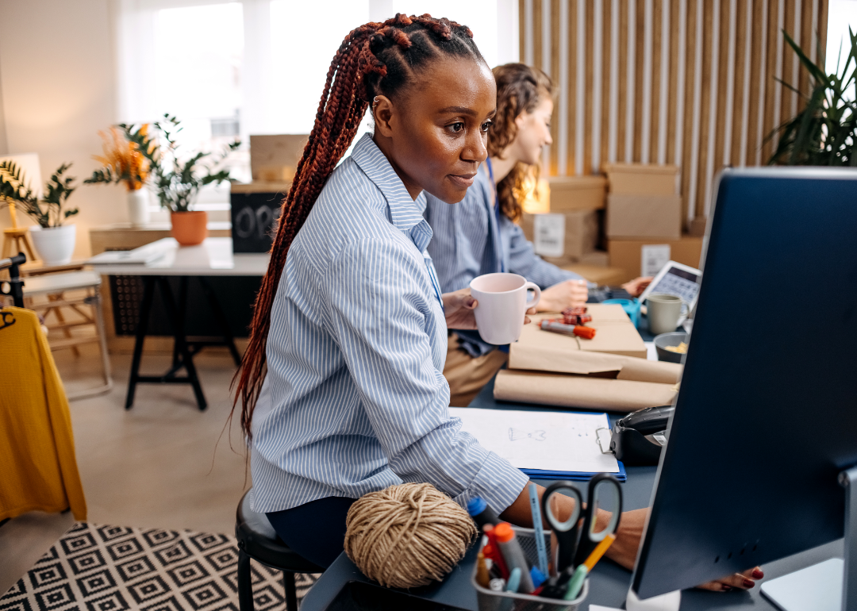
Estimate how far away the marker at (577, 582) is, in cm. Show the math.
Edges: (584, 564), (566, 600)
True size parallel to the image plane ≈ 3.3 cm
Size in pixels = √((584 − 566)² + (600 − 564)²) = 40 px
Focal length ≈ 670 px
Depth = focal length × true size / size in pixels = 670 × 3.3 / 40 = 55.3 cm
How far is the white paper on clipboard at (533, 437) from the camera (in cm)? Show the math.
Edges: (450, 414), (608, 421)
True size parallel to the image plane ≈ 25.4 cm
Size in pixels = √((608 − 450)² + (421 − 414)²) = 158 px
Depth = focal length × true size / size in pixels = 670 × 25.4 / 158 = 107.7 cm
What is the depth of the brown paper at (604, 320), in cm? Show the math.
Edges: (520, 336), (646, 350)
True size parallel to the image plane ≈ 26.1 cm
Size in pixels = √((646 − 520)² + (350 − 336)²) = 127 px
Depth = focal length × true size / size in pixels = 670 × 26.1 / 127 = 137.7 cm
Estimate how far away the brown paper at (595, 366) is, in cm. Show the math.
Edges: (509, 355), (681, 374)
True size parallel to the image plane ≈ 32.3 cm
Size in pixels = √((681 − 509)² + (374 − 355)²) = 173 px
Depth = focal length × true size / size in pixels = 670 × 32.3 / 173 = 125.1 cm
